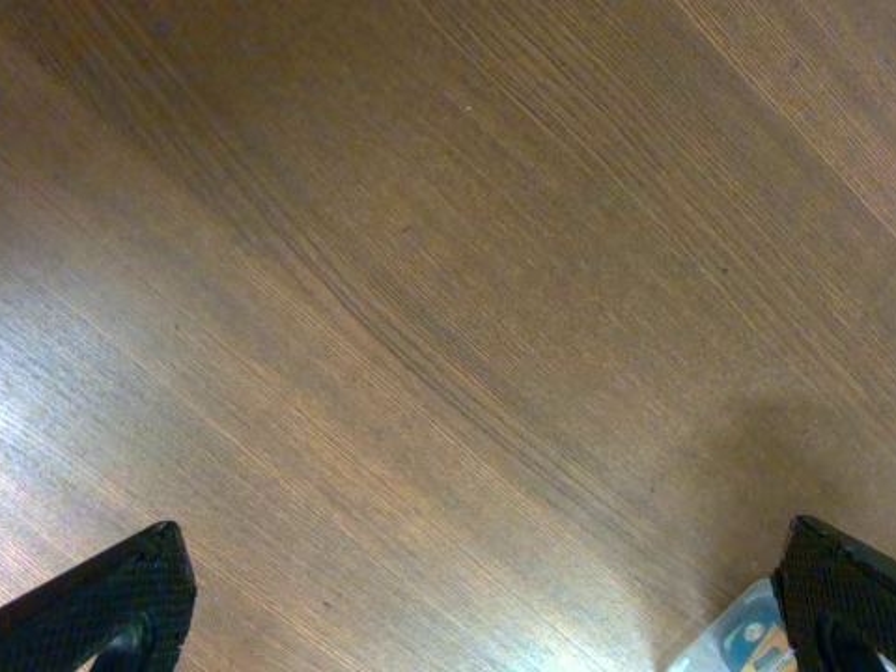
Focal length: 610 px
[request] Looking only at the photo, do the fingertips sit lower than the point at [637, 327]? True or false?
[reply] true
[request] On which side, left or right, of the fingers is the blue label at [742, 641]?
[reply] right
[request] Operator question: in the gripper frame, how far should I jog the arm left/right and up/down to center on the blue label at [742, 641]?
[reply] 16.1 cm right; 27.1 cm down
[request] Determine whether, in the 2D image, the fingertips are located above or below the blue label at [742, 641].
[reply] above
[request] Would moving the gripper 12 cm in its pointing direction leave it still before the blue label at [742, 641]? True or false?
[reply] true
